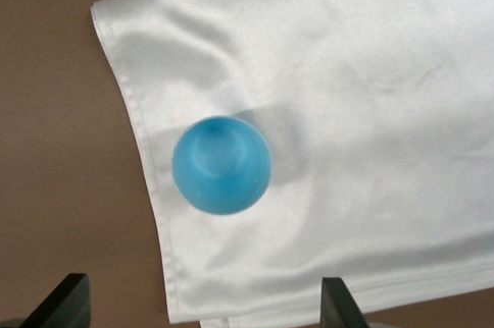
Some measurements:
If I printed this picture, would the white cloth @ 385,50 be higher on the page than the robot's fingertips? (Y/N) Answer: Y
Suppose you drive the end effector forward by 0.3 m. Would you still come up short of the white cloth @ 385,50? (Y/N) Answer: N
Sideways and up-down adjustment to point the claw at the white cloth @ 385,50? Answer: 0.151 m to the right and 0.132 m up
